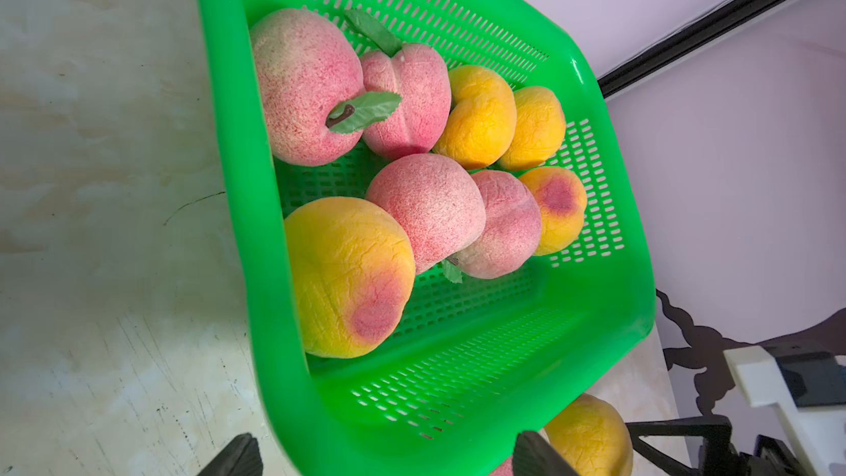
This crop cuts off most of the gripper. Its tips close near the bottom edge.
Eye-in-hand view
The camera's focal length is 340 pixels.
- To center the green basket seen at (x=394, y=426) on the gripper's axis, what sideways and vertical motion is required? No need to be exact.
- 1cm right / 5cm down.
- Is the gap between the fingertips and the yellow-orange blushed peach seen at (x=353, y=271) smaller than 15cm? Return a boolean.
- True
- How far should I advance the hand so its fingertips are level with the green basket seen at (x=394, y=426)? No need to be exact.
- ~5cm.
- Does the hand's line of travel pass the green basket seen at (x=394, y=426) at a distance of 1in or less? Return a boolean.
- False
